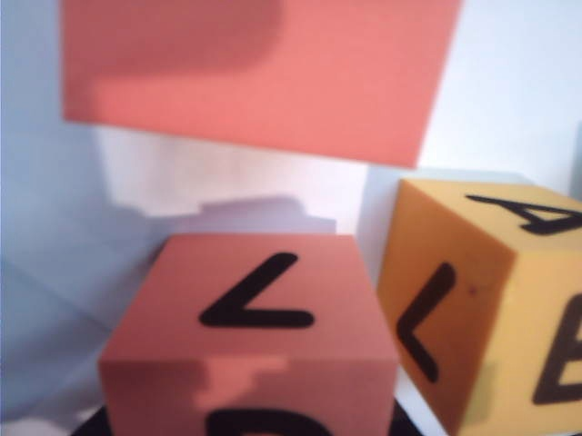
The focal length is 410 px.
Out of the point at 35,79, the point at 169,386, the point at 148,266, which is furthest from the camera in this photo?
the point at 148,266

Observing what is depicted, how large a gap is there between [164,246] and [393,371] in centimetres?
7.3

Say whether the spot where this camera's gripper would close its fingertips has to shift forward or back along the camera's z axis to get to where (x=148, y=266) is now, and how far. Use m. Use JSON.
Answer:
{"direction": "forward", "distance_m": 0.021}

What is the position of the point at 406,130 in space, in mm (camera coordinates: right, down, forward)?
(16, -14, 63)

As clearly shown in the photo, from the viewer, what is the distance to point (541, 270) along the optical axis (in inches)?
3.20

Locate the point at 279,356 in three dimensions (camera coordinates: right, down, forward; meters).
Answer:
(-0.003, 0.022, 0.065)

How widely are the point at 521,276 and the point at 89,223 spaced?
0.334ft

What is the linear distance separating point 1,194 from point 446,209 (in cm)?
10.8

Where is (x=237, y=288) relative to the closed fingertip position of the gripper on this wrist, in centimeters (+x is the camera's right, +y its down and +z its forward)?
(-0.3, -2.4, -1.0)

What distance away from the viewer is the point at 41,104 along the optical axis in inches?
3.74

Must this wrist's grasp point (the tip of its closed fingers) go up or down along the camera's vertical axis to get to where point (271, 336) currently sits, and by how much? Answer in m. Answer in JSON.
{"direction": "up", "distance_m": 0.018}

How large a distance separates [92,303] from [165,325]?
0.184ft

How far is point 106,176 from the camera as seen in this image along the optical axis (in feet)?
0.343

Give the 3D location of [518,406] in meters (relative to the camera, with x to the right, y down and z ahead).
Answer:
(0.050, 0.043, 0.095)

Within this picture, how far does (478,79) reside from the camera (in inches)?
4.60

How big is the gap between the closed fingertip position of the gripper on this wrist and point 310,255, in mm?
32

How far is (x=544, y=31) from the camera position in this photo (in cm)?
11.6

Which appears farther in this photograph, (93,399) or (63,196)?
(93,399)

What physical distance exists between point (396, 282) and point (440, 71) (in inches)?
2.96

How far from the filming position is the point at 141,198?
4.27 inches

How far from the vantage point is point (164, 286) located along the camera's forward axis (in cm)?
8.5

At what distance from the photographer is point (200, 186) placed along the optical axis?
0.363 feet

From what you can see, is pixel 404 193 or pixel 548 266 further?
pixel 404 193

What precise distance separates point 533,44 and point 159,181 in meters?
0.110

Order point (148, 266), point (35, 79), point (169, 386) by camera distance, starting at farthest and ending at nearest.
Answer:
point (148, 266) → point (35, 79) → point (169, 386)

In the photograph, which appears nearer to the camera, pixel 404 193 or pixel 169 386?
pixel 169 386

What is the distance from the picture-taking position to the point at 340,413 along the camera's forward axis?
0.230 feet
